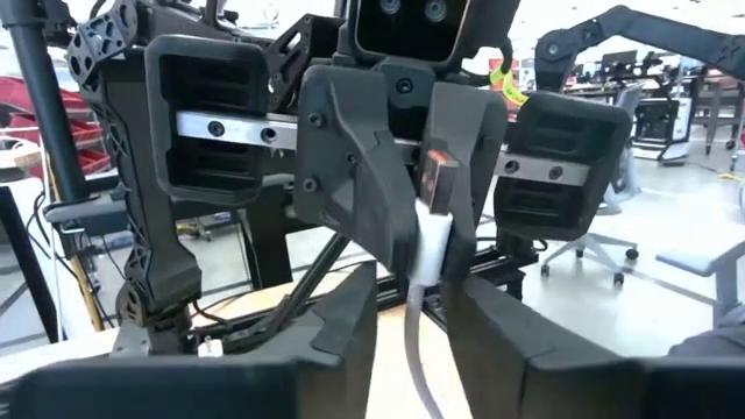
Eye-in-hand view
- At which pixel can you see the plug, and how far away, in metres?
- (434, 210), 0.098 metres
